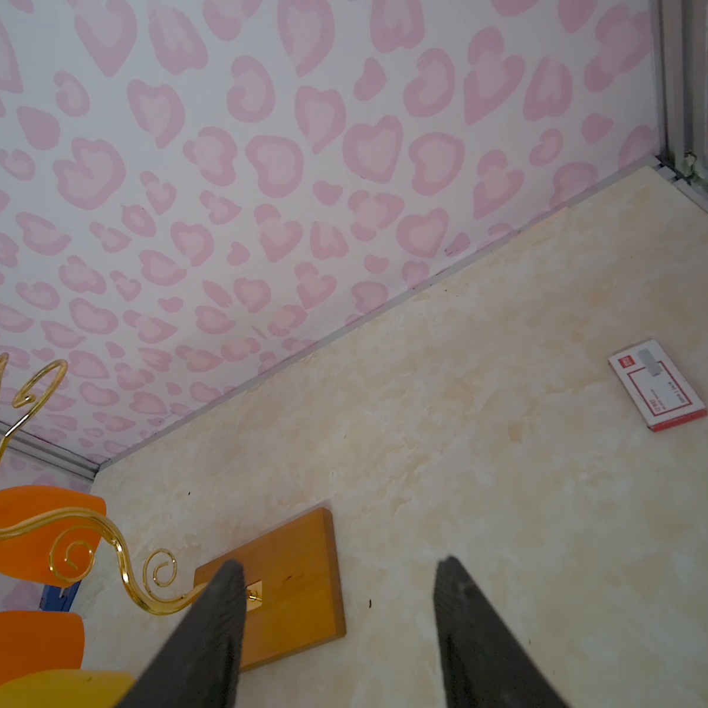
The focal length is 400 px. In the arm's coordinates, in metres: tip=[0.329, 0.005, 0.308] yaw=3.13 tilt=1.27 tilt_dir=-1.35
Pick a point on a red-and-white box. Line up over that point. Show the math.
Red-and-white box: at (662, 394)
Where the gripper would land: (585, 684)
Error right in the image ≈ 0.126 m
Error up in the image ≈ 0.173 m
Image right, in the arm's axes = (cos(yaw), sin(yaw)) = (cos(3.13), sin(3.13)) = (-1.000, 0.012)
Image up, in the arm's axes = (-sin(yaw), cos(yaw)) = (-0.012, -1.000)
Move = error right * image right + error up * image up = 0.126 * (-1.000, 0.012) + 0.173 * (-0.012, -1.000) = (-0.128, -0.171) m
Target = tip + move = (0.329, 0.005) + (-0.128, -0.171) = (0.201, -0.166) m
Distance to move = sqrt((-0.128)^2 + (-0.171)^2) = 0.214 m
Lined up already (within 0.02 m)? 0.214 >= 0.02, so no
